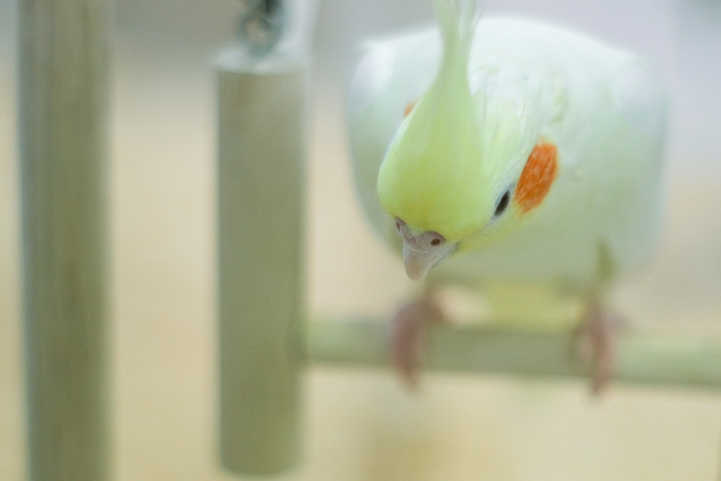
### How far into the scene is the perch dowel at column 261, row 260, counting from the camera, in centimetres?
Depth: 31.5 cm.

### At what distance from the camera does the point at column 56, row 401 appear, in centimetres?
About 28.6 cm from the camera.

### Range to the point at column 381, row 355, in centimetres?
The point at column 381, row 355 sits about 33.4 cm away.

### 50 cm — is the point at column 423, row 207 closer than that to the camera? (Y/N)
Y

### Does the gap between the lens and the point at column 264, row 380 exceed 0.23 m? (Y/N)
Y

